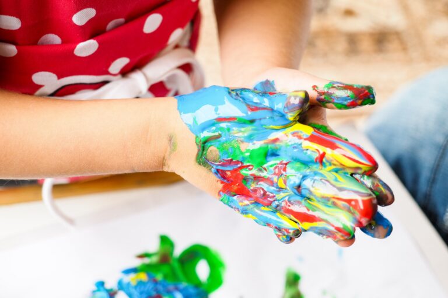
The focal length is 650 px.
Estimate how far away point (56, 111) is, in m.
0.351
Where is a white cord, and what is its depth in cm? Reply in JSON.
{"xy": [52, 204], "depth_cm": 42.5}
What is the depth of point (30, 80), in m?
0.384
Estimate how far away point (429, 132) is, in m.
0.494
